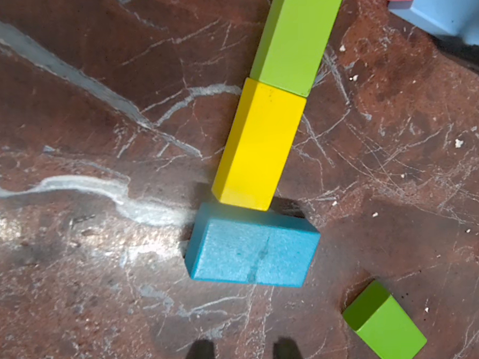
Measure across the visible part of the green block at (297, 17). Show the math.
Actual size ≈ 2.6 cm
Edges: (270, 8), (330, 29)
Size in pixels = √((330 - 270)² + (29 - 8)²) = 64 px
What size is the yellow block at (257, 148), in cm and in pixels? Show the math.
Actual size ≈ 4.9 cm
Edges: (240, 206), (276, 88)
Size in pixels = √((276 - 240)² + (206 - 88)²) = 123 px
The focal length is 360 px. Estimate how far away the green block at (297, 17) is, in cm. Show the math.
Distance = focal length × actual size / size in pixels = 360 × 2.6 / 64 = 14.6 cm
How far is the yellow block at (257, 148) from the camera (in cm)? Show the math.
Distance = focal length × actual size / size in pixels = 360 × 4.9 / 123 = 14.3 cm
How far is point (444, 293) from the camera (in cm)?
25.3
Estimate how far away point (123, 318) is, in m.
0.167
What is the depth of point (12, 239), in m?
0.139
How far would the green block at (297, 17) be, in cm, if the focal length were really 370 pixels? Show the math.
Distance = focal length × actual size / size in pixels = 370 × 2.6 / 64 = 15.0 cm
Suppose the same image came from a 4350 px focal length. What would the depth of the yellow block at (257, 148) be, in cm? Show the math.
Distance = focal length × actual size / size in pixels = 4350 × 4.9 / 123 = 173.3 cm
